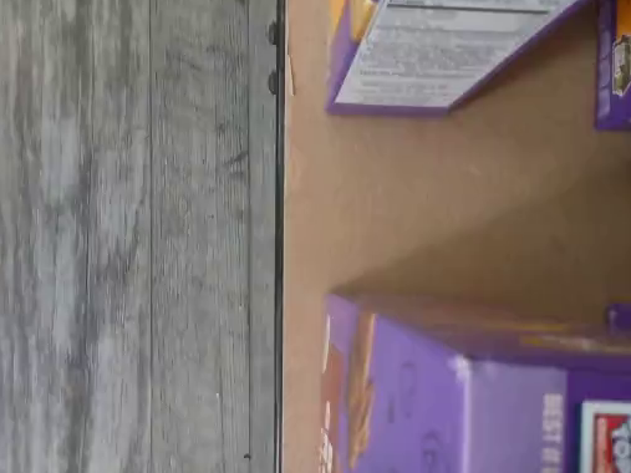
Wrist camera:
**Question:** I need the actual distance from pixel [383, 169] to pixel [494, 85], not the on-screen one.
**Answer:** approx. 5.4 cm

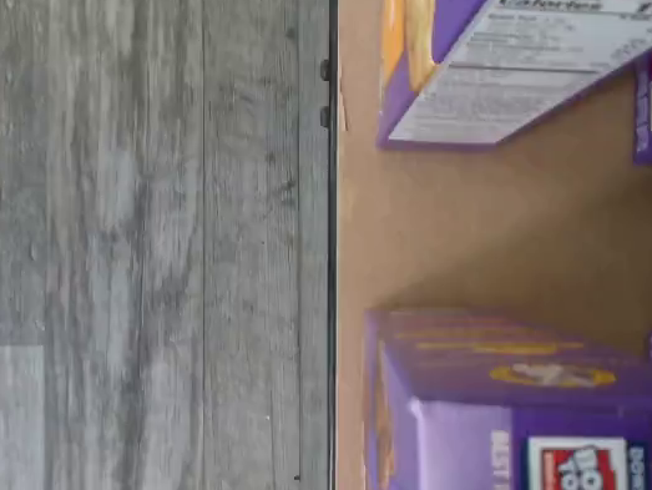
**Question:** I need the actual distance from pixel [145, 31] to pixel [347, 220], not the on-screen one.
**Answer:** approx. 15.0 cm

